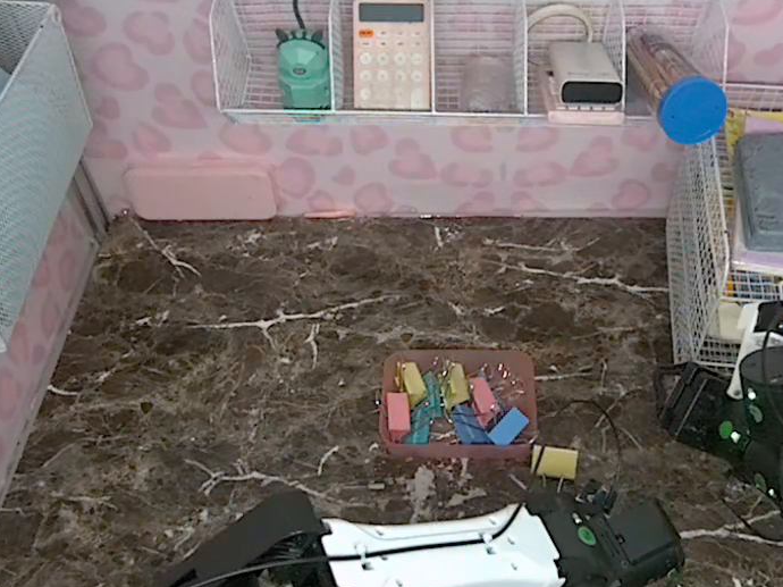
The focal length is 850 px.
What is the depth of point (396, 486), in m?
0.969
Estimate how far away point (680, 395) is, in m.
0.746
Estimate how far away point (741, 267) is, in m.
0.889
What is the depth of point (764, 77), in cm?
109.4
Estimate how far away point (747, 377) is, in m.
0.627
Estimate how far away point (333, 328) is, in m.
1.109
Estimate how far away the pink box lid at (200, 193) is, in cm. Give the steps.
Actual span ≈ 22.2 cm
Opposite edges: (124, 193), (277, 193)
Apparent span = 277 - 124 = 153 px
Depth = focal length · actual span / apparent span = 850 · 22.2 / 153 = 123.3 cm
